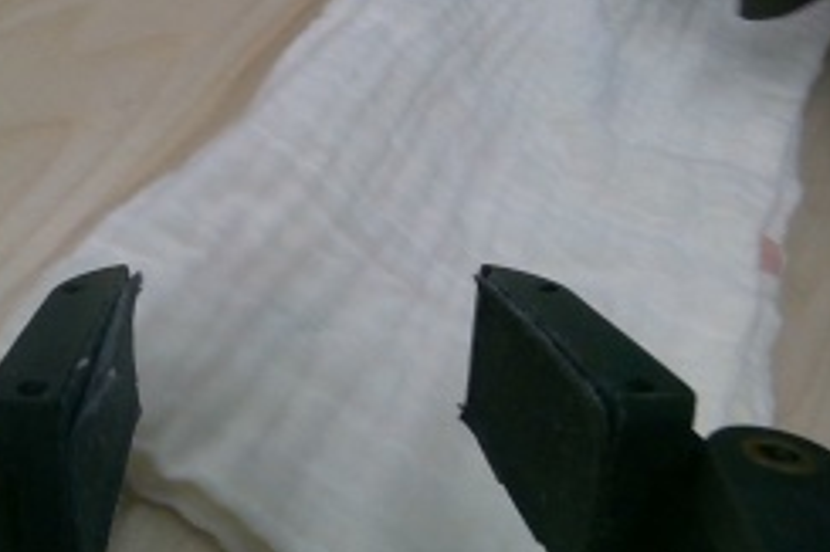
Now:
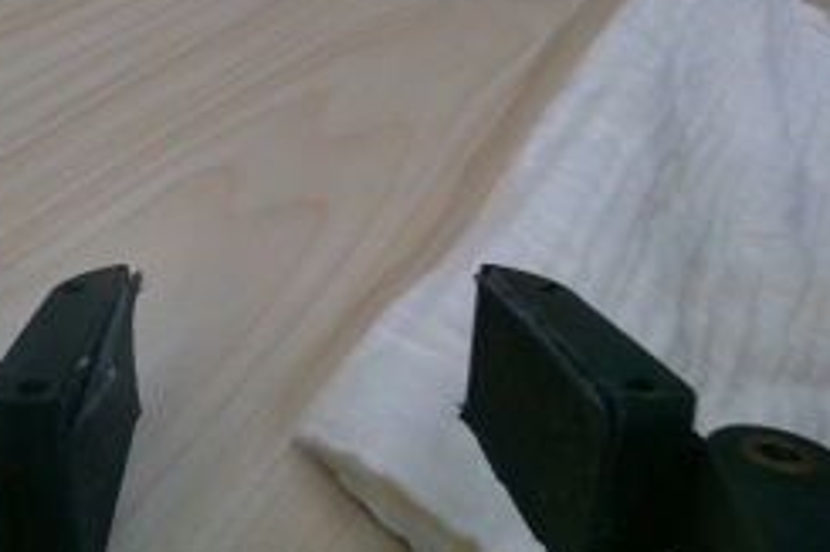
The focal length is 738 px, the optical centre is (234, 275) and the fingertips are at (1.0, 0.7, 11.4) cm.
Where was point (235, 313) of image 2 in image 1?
out of view
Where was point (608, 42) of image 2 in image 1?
out of view
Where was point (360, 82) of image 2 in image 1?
out of view
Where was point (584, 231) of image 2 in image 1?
[336, 123]
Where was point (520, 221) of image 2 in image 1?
[261, 117]
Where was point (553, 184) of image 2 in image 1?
[307, 76]
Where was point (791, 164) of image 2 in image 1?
[603, 48]
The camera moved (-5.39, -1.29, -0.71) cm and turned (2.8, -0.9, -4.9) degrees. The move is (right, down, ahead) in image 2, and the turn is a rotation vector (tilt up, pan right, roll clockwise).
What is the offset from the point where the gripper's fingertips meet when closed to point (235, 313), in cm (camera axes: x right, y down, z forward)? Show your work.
Same point in image 1: out of view, so can't triangulate
Depth by eye ~ 15.3 cm
Right of the camera = (x - centre x) * depth / focal length = (235 - 234) * 15.3 / 738 = 0.0 cm
Down from the camera = (y - centre y) * depth / focal length = (313 - 275) * 15.3 / 738 = 0.8 cm
Offset = (right, down, depth) - fingertips = (0.0, 0.8, 15.3) - (1.0, 0.7, 11.4) = (-1.0, 0.1, 3.9) cm
Between the fingers? no
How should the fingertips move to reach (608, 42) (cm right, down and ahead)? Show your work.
Same point in image 1: out of view, so can't triangulate
Depth by eye ~ 22.1 cm
Right of the camera = (x - centre x) * depth / focal length = (608 - 234) * 22.1 / 738 = 11.2 cm
Down from the camera = (y - centre y) * depth / focal length = (42 - 275) * 22.1 / 738 = -7.0 cm
Offset = (right, down, depth) - fingertips = (11.2, -7.0, 22.1) - (1.0, 0.7, 11.4) = (10.2, -7.7, 10.7) cm
Between the fingers? no
